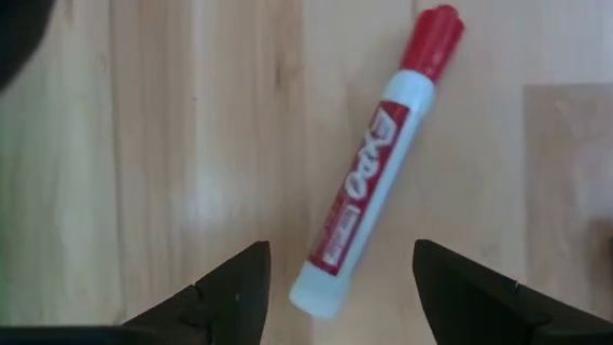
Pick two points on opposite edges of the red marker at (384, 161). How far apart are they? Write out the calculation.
True size ≈ 1.6 cm
Edge pixels: (359, 150), (399, 169)
Size in the image = sqrt((399 - 359)^2 + (169 - 150)^2) = 44 px
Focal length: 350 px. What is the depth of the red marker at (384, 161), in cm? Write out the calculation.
Distance = focal length * true size / size in the image = 350 * 1.6 / 44 = 12.7 cm
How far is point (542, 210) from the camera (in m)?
0.14
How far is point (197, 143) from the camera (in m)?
0.14
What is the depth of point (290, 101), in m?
0.14
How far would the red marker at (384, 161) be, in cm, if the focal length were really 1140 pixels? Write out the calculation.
Distance = focal length * true size / size in the image = 1140 * 1.6 / 44 = 41.5 cm
